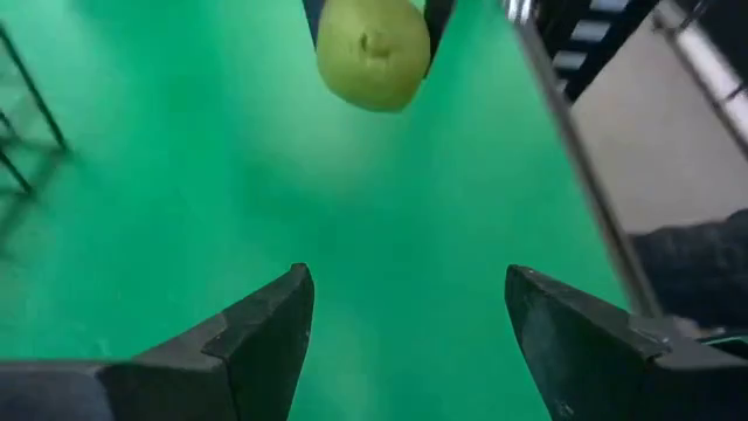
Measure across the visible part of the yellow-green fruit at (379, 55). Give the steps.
Physical size ≈ 3.9 cm
Endpoints: (317, 55), (429, 55)
Apparent size = 429 − 317 = 112 px
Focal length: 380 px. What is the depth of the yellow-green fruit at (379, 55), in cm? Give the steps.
Depth = focal length × physical size ÷ apparent size = 380 × 3.9 ÷ 112 = 13.2 cm
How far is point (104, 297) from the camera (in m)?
0.165
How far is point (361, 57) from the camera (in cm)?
12.4
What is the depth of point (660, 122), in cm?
159.4
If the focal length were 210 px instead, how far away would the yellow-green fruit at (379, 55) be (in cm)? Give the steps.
Depth = focal length × physical size ÷ apparent size = 210 × 3.9 ÷ 112 = 7.3 cm
